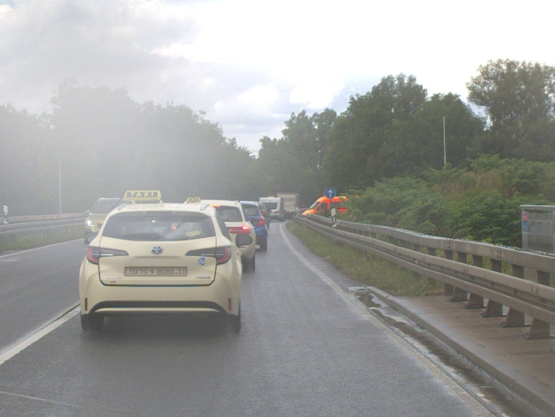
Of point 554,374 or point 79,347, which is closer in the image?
point 554,374

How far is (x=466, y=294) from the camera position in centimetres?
1970

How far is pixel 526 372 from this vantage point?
1219cm

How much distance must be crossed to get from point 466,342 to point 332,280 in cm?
1217

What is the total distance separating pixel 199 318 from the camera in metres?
15.5

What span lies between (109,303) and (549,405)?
590 cm

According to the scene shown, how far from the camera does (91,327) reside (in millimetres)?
15342

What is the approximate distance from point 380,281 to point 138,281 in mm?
12370

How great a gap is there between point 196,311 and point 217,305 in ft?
0.71

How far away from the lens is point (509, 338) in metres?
14.8

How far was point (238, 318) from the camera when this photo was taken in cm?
1539

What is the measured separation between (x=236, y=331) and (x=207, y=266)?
2.71ft

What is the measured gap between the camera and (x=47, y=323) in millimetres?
17184

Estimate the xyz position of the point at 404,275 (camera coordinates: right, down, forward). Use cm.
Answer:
(226, 119, 2651)

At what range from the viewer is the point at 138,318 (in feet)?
49.9

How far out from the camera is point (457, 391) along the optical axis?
1147 centimetres

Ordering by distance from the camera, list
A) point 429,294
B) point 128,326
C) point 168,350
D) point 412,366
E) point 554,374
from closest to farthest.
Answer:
point 554,374 < point 412,366 < point 168,350 < point 128,326 < point 429,294

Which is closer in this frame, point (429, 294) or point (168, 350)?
point (168, 350)

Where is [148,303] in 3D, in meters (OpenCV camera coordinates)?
(-1.32, 0.96, 15.13)

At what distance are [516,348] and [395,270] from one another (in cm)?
1440

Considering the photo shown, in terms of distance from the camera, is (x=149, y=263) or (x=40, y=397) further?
(x=149, y=263)

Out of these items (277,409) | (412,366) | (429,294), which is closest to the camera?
(277,409)

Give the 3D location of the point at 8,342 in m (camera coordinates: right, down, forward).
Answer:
(-2.72, 1.35, 14.91)
